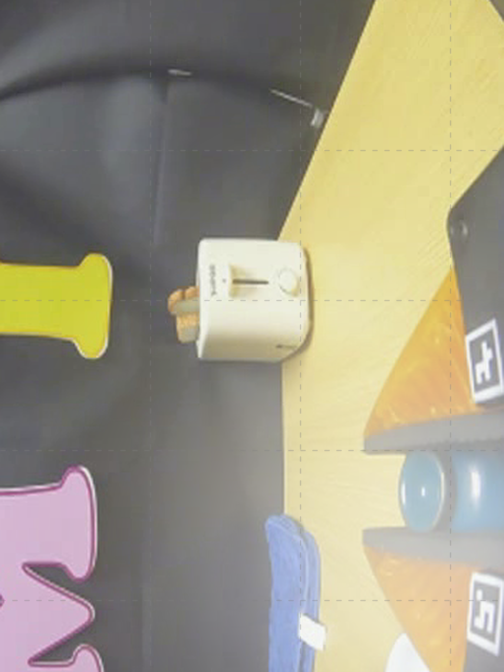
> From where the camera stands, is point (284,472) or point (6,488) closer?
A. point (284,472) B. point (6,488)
B.
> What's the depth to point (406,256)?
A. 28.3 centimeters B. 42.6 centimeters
A.
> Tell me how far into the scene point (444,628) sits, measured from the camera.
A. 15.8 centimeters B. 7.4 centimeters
B.
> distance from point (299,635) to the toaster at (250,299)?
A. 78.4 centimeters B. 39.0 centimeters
B.
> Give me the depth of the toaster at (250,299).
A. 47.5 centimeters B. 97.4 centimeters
A.
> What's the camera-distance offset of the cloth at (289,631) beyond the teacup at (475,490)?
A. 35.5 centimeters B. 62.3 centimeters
A.
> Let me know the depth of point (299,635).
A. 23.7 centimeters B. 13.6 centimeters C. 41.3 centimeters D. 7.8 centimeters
C.
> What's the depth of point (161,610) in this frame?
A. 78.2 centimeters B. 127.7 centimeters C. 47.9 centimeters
C.
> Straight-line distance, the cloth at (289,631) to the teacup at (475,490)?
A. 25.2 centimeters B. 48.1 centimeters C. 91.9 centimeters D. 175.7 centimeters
B.
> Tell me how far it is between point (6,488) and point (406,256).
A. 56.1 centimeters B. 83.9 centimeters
A.
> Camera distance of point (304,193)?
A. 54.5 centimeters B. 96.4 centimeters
A.
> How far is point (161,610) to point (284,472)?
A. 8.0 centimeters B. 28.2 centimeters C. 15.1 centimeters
B.
